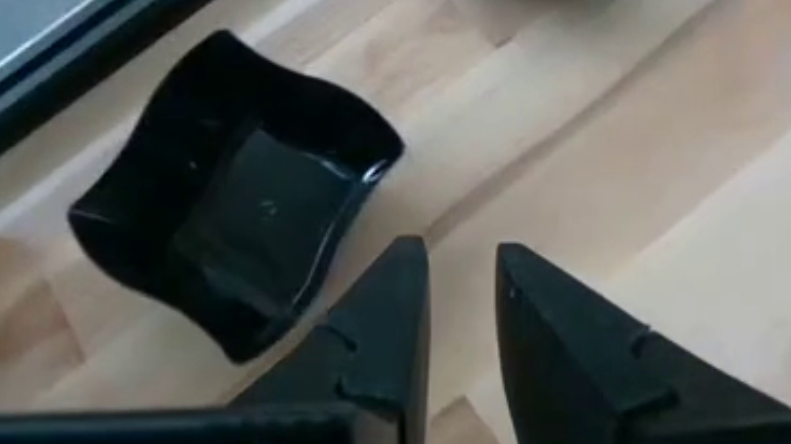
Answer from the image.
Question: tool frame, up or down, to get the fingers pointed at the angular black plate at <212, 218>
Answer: You'd move down.

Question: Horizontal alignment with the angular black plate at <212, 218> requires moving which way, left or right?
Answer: Left, that's it.

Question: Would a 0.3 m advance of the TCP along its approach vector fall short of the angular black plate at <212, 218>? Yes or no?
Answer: no

